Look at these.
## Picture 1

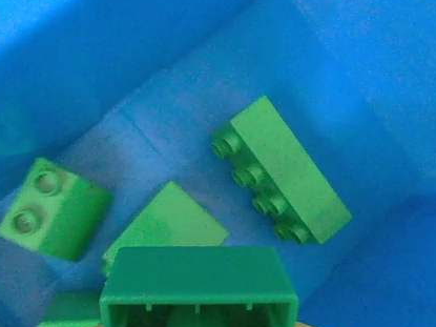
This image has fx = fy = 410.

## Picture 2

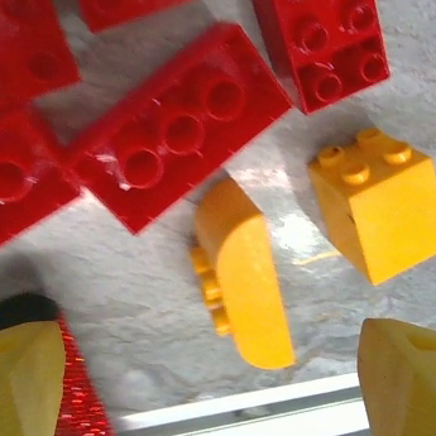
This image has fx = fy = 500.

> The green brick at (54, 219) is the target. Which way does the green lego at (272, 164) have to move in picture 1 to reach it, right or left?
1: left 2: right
1: left
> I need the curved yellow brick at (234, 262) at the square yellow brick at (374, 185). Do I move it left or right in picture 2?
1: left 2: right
2: right
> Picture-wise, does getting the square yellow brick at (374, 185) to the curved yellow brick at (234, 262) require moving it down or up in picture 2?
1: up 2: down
2: down
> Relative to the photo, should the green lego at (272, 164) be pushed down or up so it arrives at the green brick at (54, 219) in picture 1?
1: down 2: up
1: down
